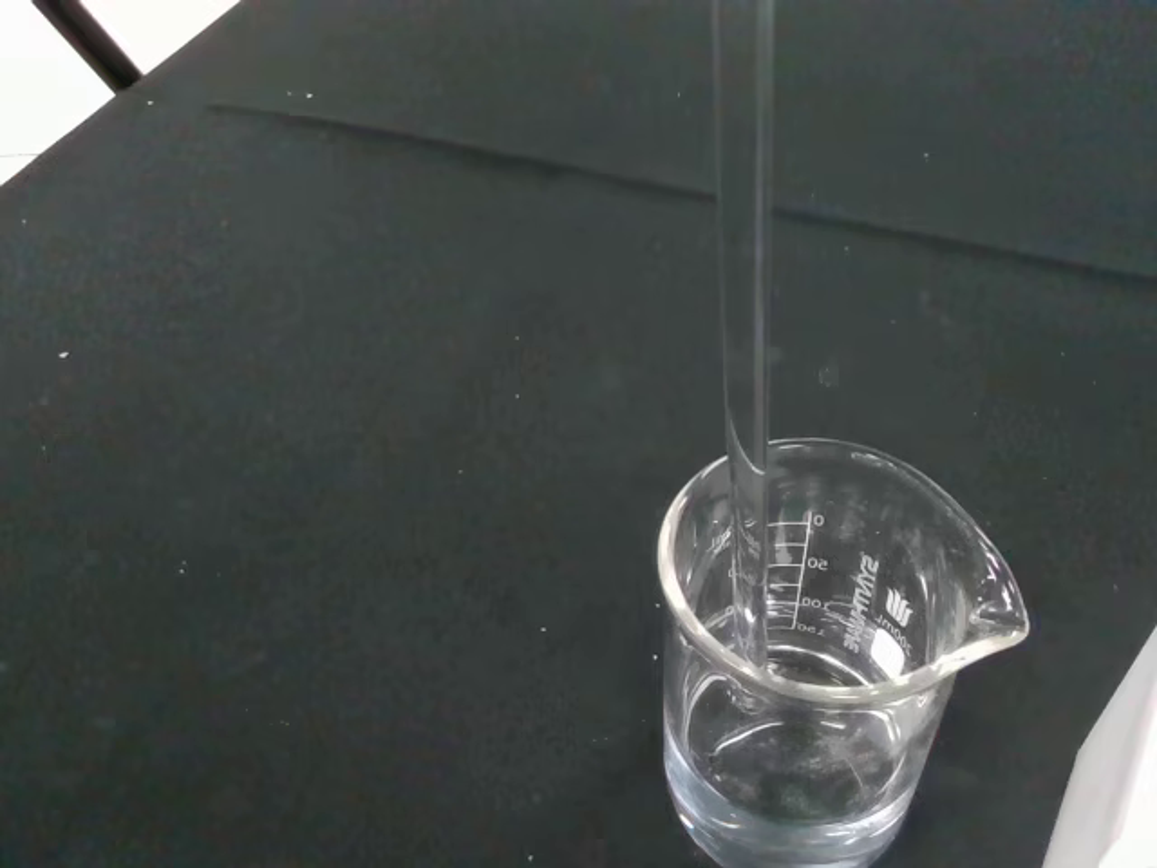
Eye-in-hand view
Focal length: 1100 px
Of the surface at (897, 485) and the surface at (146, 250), the surface at (146, 250) is lower.
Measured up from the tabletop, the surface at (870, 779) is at 0.05 meters.
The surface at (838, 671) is 0.02 meters above the tabletop.
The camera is 0.28 meters above the tabletop.
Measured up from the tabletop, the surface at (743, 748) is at 0.06 meters.
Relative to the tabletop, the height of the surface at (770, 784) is 0.05 meters.
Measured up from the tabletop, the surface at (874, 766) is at 0.06 meters.
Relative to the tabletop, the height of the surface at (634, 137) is 0.00 meters.
